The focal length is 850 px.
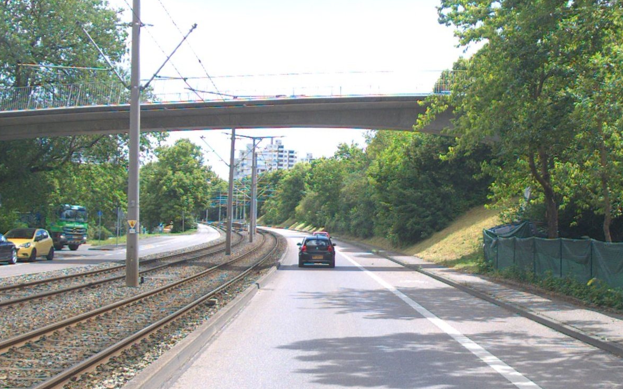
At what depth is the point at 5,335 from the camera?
13.8 metres

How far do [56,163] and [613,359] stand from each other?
44479mm

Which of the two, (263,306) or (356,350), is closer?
(356,350)

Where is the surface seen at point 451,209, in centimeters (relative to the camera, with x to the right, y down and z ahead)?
(959, 100, 5789)

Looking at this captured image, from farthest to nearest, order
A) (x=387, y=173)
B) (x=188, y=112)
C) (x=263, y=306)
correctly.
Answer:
(x=387, y=173) > (x=188, y=112) > (x=263, y=306)

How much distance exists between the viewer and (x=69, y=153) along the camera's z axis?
54370 mm

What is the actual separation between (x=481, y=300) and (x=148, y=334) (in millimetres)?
10922

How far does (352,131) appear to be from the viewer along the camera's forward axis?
42.7 metres

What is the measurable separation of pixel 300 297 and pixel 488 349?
10.6 m

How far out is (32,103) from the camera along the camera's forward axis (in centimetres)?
4965

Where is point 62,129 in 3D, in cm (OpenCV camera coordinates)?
(-1246, -309, 4376)

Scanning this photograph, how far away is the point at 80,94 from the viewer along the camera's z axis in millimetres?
49294

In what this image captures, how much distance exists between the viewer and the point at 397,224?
5984 centimetres

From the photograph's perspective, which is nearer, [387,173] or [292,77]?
[292,77]

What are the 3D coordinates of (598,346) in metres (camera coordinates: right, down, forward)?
(4.29, 2.16, 12.42)

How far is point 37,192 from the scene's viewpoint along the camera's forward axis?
50.0 metres

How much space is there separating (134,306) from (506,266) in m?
13.7

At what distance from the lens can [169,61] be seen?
25036 millimetres

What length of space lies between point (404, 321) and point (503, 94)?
861cm

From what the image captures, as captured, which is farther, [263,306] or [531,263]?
[531,263]

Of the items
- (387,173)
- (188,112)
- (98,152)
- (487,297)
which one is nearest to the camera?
(487,297)

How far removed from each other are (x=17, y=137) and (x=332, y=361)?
37.2m

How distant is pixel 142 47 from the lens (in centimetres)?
2532
